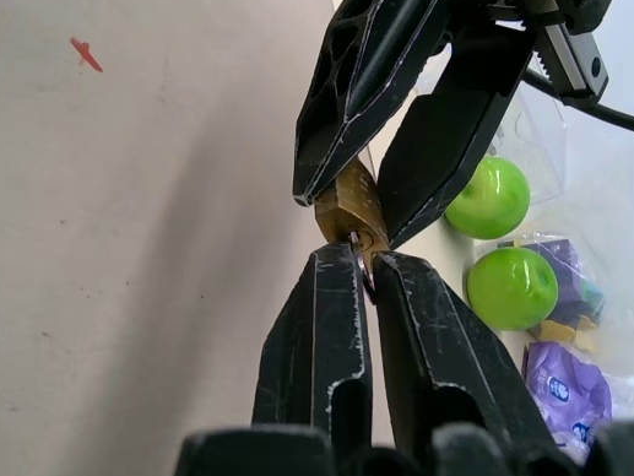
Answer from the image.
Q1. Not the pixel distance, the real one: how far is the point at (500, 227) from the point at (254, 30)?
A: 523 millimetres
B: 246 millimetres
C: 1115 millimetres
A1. B

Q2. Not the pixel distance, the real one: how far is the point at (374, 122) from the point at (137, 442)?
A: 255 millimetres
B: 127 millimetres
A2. B

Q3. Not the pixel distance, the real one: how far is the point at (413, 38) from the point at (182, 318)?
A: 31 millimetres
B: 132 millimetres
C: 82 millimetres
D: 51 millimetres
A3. B

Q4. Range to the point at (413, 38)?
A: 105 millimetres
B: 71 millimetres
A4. A

